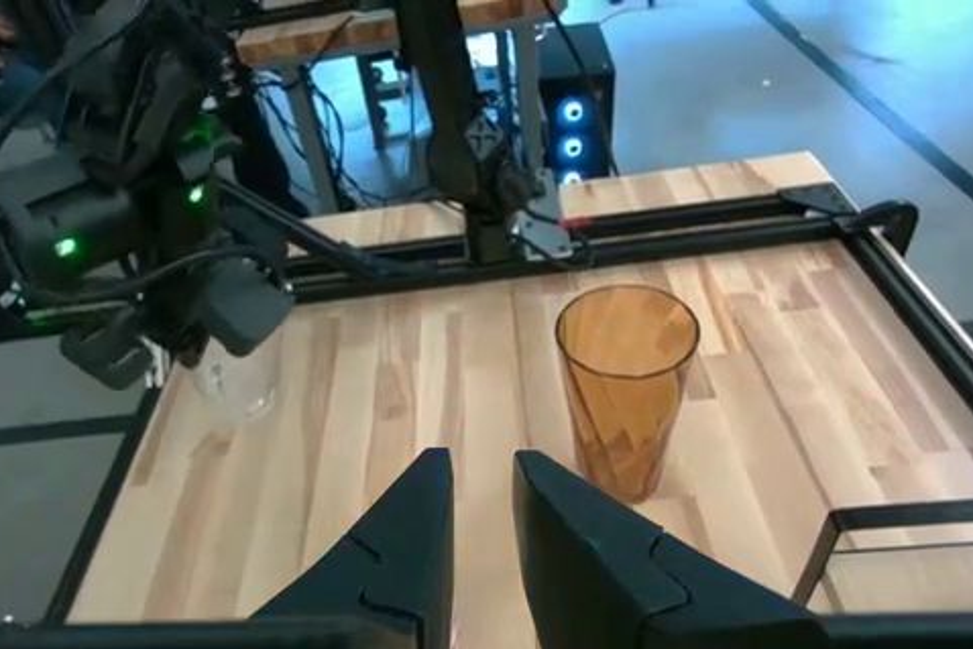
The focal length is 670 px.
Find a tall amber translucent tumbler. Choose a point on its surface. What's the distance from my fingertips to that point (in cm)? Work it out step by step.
Where the fingertips would meet: at (499, 476), depth ~ 10.9 cm
Tall amber translucent tumbler: at (625, 326), depth ~ 47.1 cm
Forward = object depth - fingertip depth = 47.1 - 10.9 = 36.2 cm
Right of the fingertips ~ 12.5 cm
Down from the fingertips ~ -4.5 cm
Total distance = sqrt(forward**2 + right**2 + down**2) = sqrt(36.2**2 + 12.5**2 + (-4.5)**2) = 38.6 cm
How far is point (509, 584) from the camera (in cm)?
48.2
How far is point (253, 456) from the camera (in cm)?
61.0
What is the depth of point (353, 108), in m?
2.845
